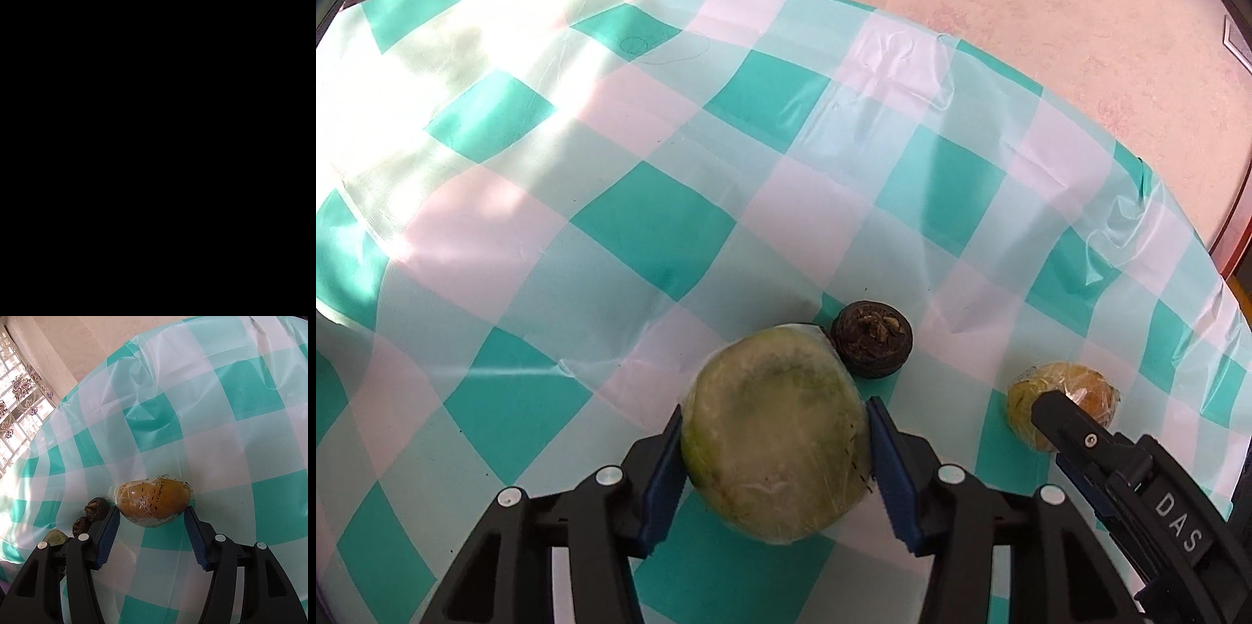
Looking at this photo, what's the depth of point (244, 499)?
About 10.7 cm.
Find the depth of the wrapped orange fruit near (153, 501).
The depth is 9.6 cm.
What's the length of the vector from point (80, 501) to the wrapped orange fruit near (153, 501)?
roughly 17.9 cm
